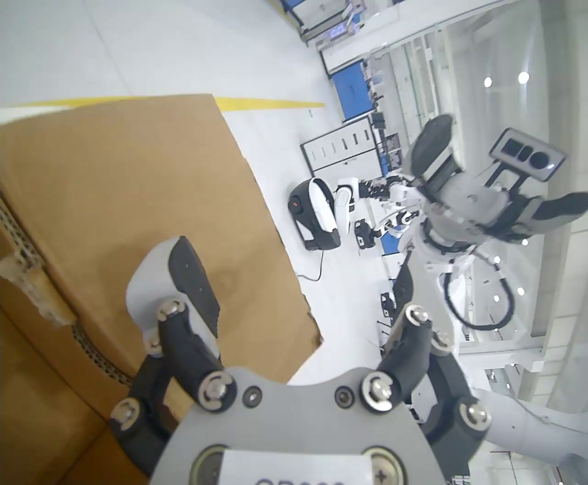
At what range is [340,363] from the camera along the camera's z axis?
2714 mm

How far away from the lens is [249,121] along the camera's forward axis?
1.848m

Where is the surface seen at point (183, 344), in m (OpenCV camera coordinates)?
(-0.037, 0.032, 0.068)

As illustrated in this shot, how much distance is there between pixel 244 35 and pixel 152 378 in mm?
2926

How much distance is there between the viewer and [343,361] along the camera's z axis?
2.796m

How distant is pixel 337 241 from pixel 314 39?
5.050 m

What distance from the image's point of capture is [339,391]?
6.3 cm

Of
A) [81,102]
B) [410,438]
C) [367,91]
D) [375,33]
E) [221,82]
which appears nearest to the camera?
[410,438]

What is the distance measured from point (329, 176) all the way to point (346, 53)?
4.177 meters

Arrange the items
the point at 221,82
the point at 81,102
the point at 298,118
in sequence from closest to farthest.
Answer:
the point at 81,102, the point at 221,82, the point at 298,118

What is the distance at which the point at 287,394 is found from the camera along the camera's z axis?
0.060m

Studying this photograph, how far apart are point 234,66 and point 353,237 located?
363.1cm

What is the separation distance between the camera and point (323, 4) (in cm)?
367.1

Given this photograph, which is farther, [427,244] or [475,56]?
[475,56]

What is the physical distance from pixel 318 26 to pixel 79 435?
6187 mm

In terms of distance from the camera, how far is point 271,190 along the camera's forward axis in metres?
1.927

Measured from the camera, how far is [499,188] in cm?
20.6

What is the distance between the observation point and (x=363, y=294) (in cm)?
433.4

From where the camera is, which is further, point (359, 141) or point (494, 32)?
point (494, 32)

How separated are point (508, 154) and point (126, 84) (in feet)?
4.334

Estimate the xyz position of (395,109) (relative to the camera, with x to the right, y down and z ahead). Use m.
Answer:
(2.689, -3.749, 6.004)

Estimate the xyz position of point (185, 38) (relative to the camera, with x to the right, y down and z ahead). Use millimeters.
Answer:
(-722, -1296, 1298)

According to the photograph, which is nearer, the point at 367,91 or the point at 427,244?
the point at 427,244
